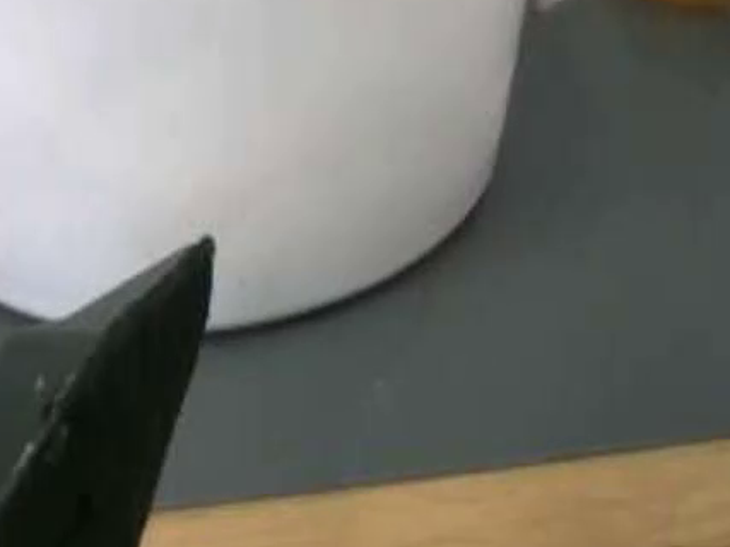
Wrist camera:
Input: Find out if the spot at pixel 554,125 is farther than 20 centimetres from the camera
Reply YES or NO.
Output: YES.
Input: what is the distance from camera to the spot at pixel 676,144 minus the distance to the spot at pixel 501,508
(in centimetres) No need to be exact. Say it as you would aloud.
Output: Eleven centimetres.
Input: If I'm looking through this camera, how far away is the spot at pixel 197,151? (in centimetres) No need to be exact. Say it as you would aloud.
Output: Nineteen centimetres.
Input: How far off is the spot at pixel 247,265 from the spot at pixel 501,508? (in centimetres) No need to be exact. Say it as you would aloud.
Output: Seven centimetres.
